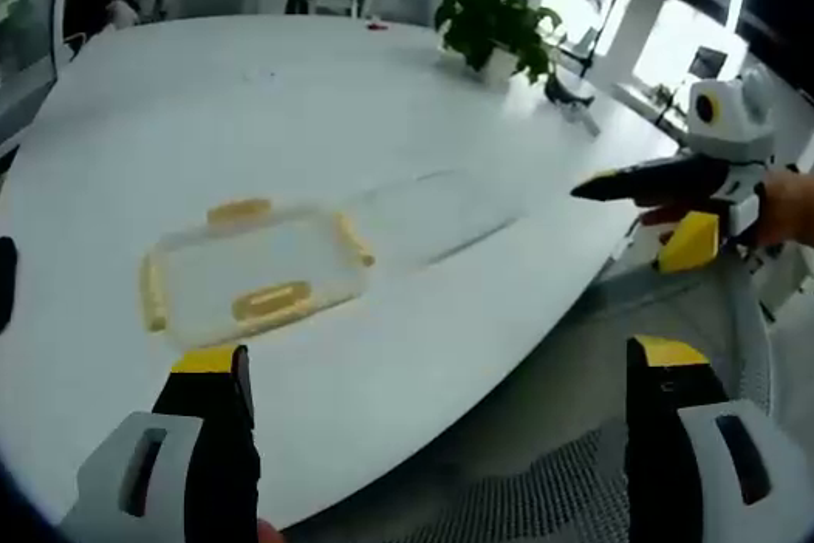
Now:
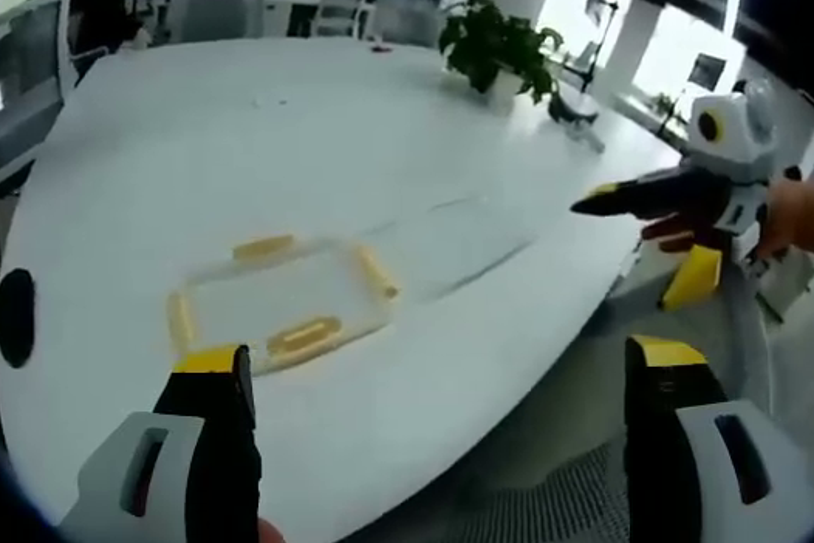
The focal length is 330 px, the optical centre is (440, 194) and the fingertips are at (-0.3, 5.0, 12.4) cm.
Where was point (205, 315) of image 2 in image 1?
[176, 279]
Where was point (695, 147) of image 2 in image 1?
[692, 133]
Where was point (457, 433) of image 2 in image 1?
[436, 414]
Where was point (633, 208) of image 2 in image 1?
[631, 194]
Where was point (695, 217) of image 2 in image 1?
[692, 193]
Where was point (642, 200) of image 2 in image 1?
[640, 185]
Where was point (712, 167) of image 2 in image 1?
[709, 151]
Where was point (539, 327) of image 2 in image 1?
[525, 304]
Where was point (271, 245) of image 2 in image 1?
[246, 209]
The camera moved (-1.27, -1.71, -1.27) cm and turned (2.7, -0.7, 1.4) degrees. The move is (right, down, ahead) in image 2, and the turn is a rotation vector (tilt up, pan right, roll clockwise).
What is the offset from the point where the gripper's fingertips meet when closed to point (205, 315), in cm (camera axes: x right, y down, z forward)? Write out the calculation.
Same point in image 1: (176, 279)
Lens distortion: too large to triangulate
Estimated depth ≈ 20.8 cm
Right of the camera ≈ -19.5 cm
Down from the camera ≈ 10.0 cm
From the fingertips = (right, down, depth) − fingertips = (-19.5, 10.0, 20.8) − (-0.3, 5.0, 12.4) = (-19.2, 5.0, 8.4) cm
Between the fingers? no
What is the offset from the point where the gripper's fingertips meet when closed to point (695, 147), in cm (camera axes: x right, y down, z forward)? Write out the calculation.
Same point in image 1: (692, 133)
Lens distortion: too large to triangulate
Estimated depth ≈ 21.7 cm
Right of the camera ≈ 21.9 cm
Down from the camera ≈ -4.0 cm
From the fingertips = (right, down, depth) − fingertips = (21.9, -4.0, 21.7) − (-0.3, 5.0, 12.4) = (22.2, -9.0, 9.3) cm
Between the fingers? no
